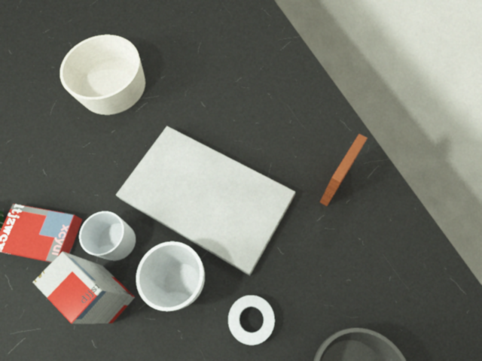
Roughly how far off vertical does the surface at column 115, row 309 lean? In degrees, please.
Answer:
0°.
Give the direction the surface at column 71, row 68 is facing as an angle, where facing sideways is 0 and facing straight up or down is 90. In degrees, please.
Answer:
7°.
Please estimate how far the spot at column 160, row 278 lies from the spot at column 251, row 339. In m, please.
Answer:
0.144 m.
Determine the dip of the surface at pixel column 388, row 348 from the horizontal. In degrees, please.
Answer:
82°.
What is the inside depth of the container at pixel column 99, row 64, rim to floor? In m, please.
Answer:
0.050 m.
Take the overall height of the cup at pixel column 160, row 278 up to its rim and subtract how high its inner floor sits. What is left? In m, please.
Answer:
0.071 m.
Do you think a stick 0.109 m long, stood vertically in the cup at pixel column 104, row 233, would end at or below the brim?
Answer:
No.
